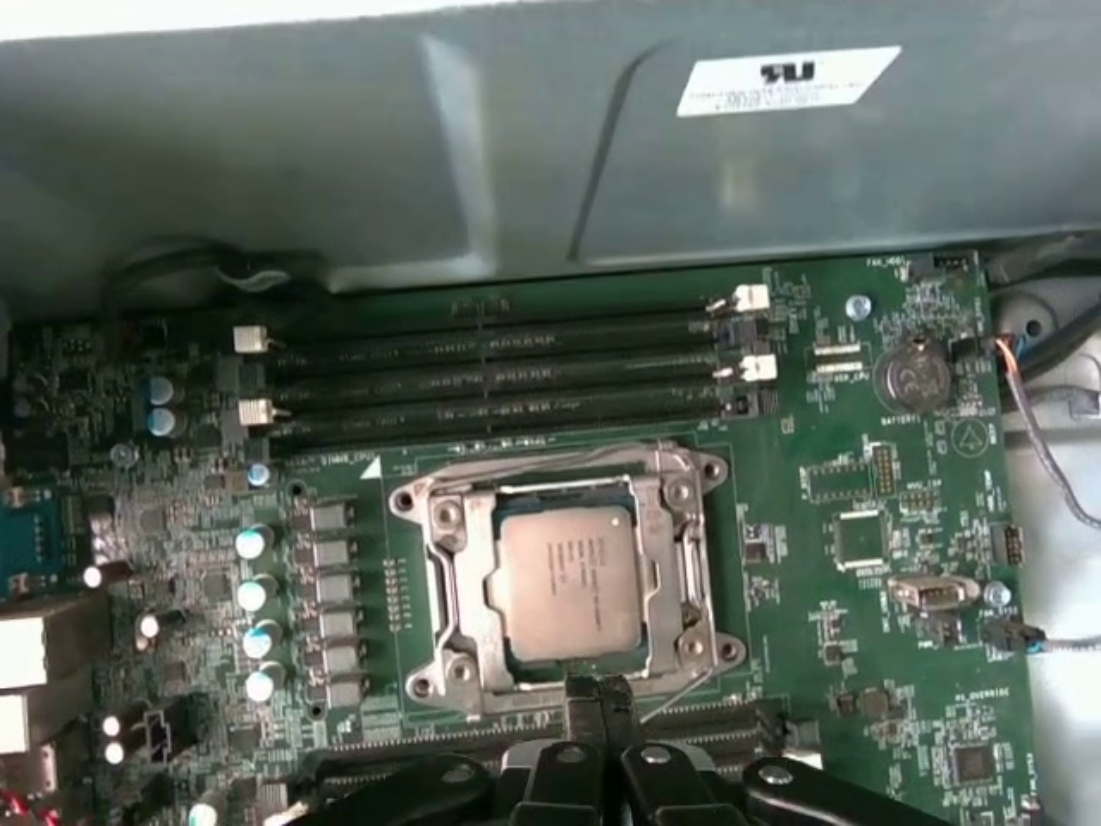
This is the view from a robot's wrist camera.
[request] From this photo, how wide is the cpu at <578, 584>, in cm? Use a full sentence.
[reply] The real-world width of the cpu at <578, 584> is close to 4.5 cm.
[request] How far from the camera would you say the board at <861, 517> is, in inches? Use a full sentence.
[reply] Along the camera's viewing axis, the board at <861, 517> is 8.4 in out.
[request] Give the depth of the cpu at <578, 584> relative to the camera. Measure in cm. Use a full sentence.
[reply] The camera sees the cpu at <578, 584> at a depth of 19.9 cm.
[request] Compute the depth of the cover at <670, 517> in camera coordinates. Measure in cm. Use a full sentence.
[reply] The cover at <670, 517> has a depth from the camera of 20.2 cm.
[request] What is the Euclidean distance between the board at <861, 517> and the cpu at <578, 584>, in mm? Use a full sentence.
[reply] The estimated distance from the cpu at <578, 584> to the board at <861, 517> is 92 mm.
